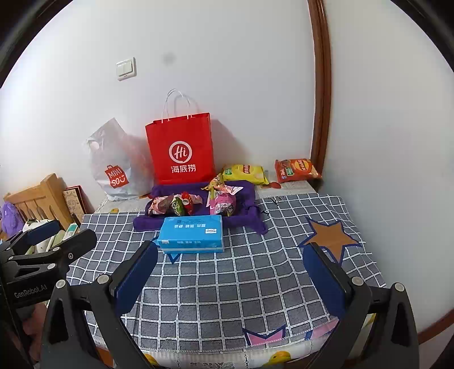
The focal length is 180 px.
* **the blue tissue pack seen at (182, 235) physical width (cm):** 9.3
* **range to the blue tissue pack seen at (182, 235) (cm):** 39.1
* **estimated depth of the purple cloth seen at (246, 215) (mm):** 468
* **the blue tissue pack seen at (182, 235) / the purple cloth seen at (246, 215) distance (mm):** 178
